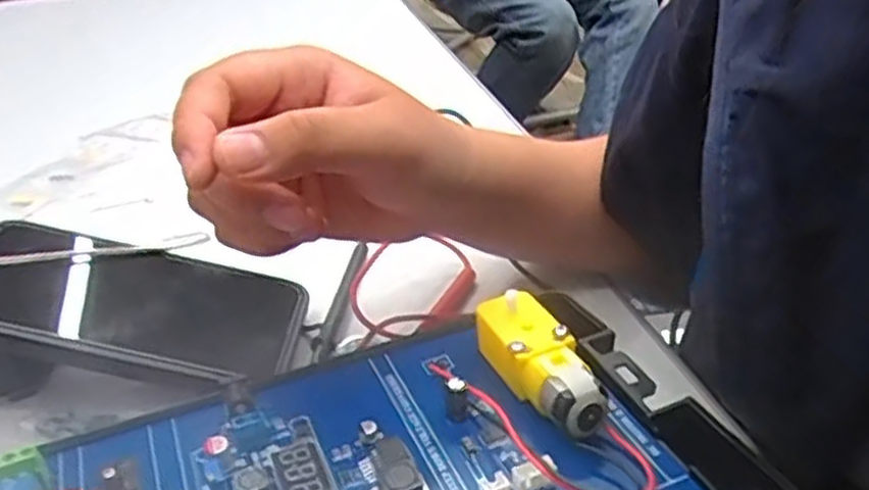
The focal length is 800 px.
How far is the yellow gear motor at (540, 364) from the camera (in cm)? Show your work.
Edges: (488, 300), (595, 431)
Physical size ≈ 5.9 cm
Size in pixels = √((595 - 488)² + (431 - 300)²) = 169 px
Depth = focal length · physical size / size in pixels = 800 · 5.9 / 169 = 27.9 cm
